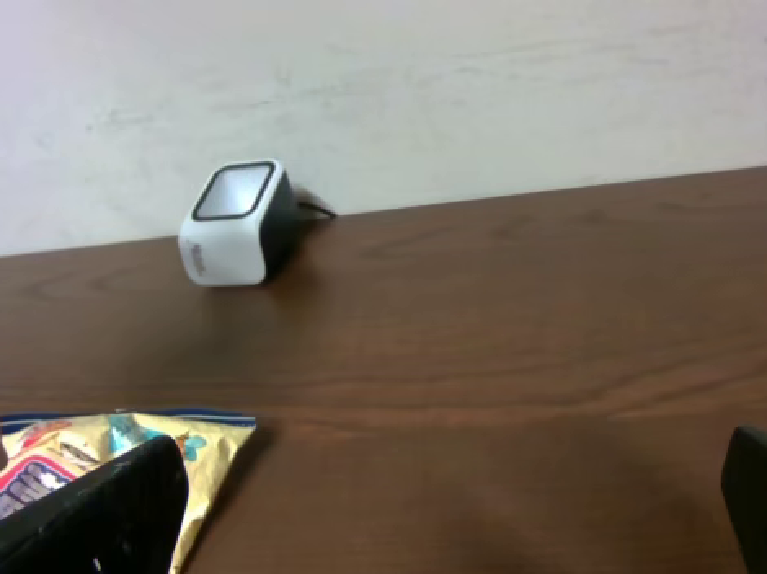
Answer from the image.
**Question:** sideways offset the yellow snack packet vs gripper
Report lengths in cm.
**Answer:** Left: 20.9 centimetres

